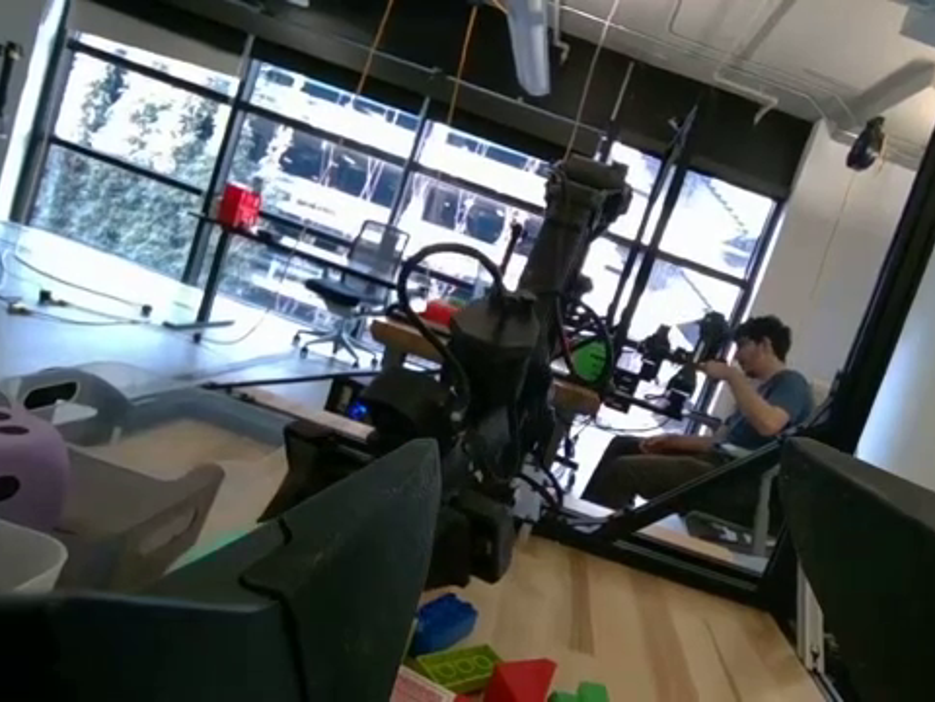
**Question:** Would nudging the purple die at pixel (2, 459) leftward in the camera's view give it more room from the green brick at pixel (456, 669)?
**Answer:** Yes

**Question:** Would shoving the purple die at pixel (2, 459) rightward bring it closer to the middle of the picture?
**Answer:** Yes

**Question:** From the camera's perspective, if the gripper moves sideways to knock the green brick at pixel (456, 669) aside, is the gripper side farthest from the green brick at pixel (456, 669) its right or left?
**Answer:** Right

